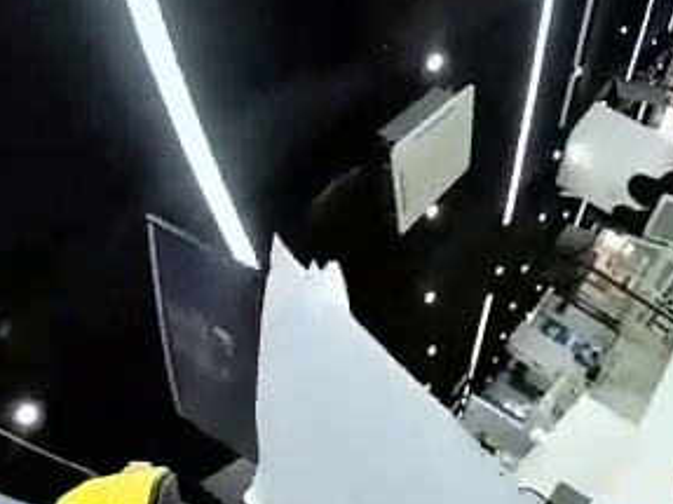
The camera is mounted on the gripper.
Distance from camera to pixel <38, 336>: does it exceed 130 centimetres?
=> yep
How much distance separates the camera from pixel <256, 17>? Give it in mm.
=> roughly 2361 millimetres
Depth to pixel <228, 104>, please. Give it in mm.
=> roughly 2562 millimetres
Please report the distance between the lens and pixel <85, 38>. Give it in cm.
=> roughly 182.9 centimetres
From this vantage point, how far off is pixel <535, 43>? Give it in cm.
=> roughly 406.7 centimetres
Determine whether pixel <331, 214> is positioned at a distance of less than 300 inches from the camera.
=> yep
